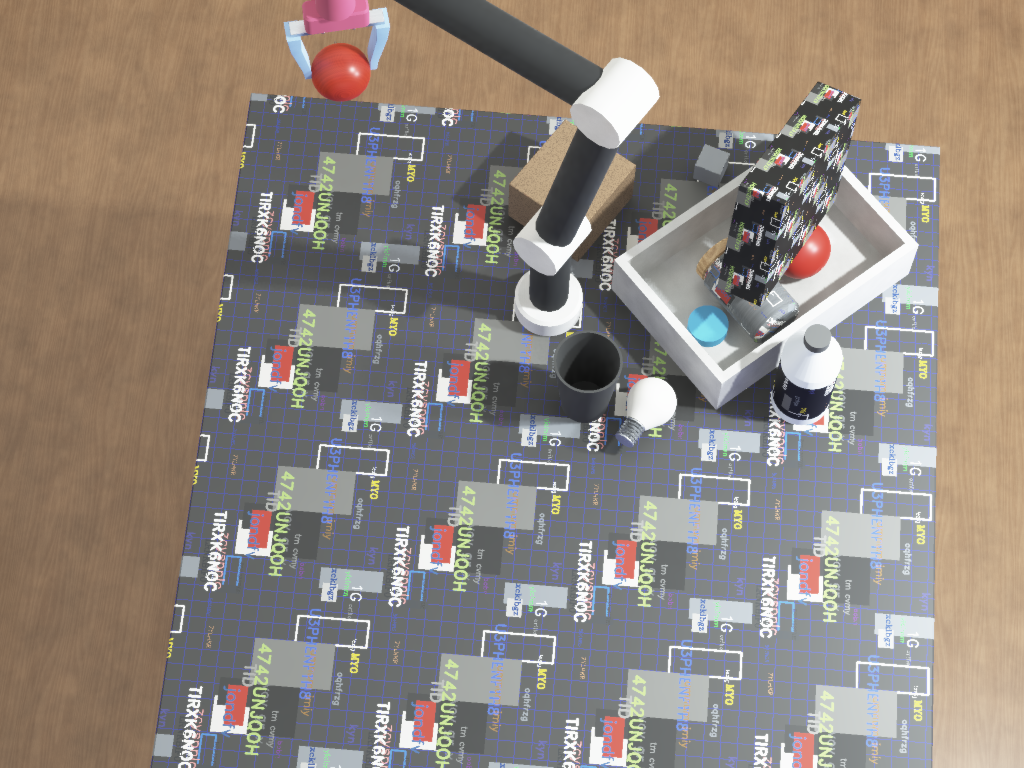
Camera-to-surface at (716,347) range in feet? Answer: 9.5
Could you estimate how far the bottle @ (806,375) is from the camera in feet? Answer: 9.0
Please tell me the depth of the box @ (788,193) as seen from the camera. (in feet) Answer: 8.8
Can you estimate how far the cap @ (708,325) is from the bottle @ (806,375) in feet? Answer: 0.6
